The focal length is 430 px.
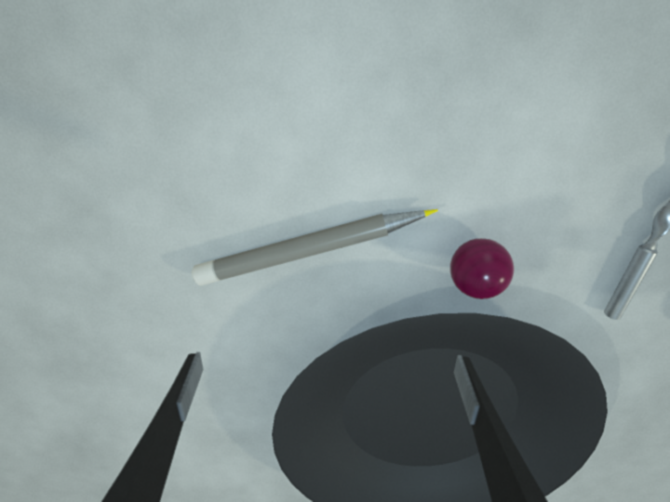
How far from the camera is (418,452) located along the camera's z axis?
27.6 cm

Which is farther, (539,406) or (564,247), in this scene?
(539,406)

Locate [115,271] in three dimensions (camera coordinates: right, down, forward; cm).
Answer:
(-10.8, 1.0, 21.0)

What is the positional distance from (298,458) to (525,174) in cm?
20.2

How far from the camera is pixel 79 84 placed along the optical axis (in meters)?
0.167

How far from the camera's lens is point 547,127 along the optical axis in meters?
0.176

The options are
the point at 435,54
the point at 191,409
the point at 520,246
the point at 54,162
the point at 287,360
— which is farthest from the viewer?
the point at 191,409

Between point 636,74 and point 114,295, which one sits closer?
point 636,74

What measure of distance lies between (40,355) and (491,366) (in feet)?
0.829

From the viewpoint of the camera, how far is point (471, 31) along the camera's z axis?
0.158m

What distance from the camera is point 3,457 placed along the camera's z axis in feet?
0.931

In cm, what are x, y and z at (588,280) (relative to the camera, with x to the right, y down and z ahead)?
(12.7, 1.5, 21.4)

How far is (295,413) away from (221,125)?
0.510 ft

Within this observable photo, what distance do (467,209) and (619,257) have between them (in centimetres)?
8.2

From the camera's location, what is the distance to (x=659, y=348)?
0.236 meters

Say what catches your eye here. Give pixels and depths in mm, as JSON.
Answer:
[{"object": "ball", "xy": [481, 269], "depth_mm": 180}, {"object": "plate", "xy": [415, 416], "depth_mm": 258}, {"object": "pen", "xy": [304, 245], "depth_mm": 192}]

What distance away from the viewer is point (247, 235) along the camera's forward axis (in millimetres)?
200

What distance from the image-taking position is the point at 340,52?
16.1 cm
